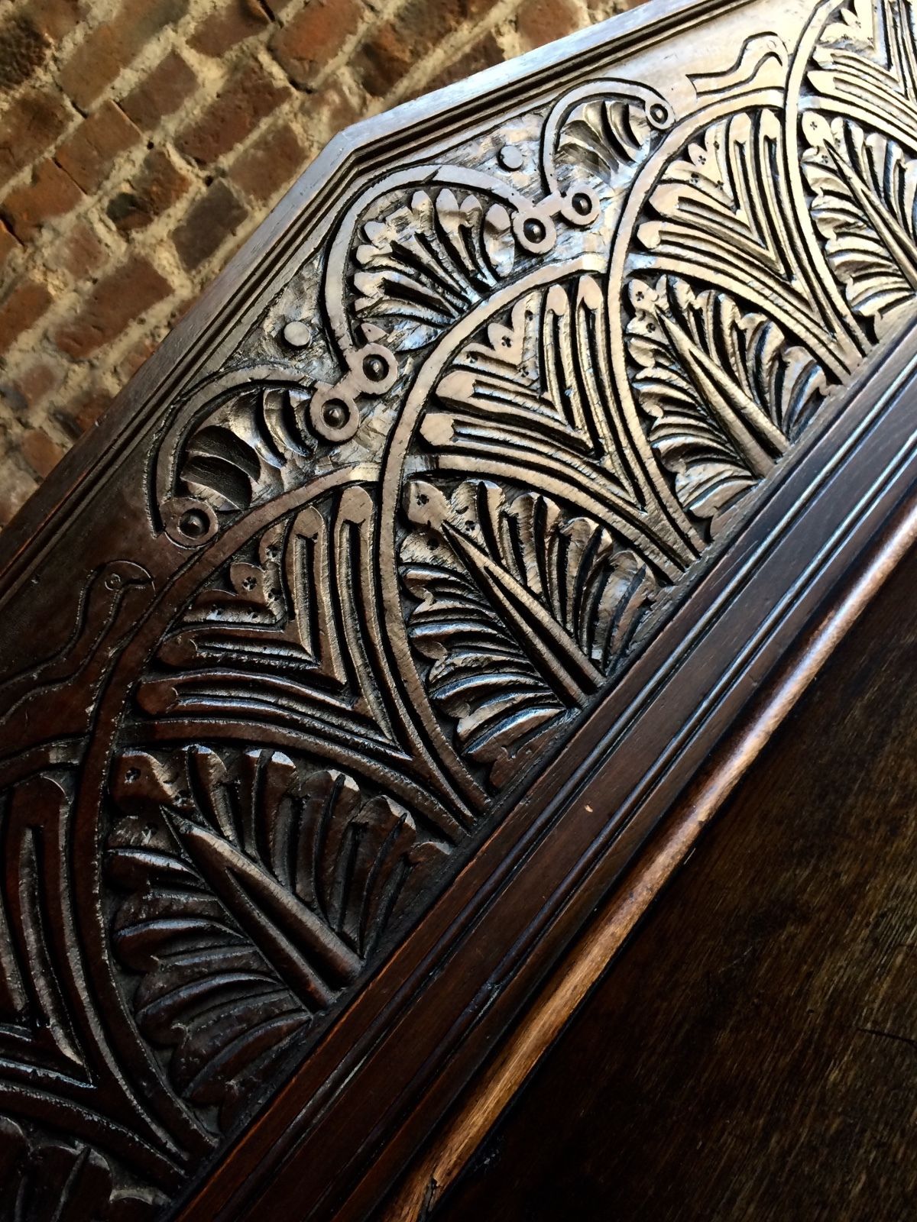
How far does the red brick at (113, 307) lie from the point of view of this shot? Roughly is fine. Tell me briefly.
Estimated at 2.2m.

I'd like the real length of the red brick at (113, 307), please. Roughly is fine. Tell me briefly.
Maybe 0.2m.

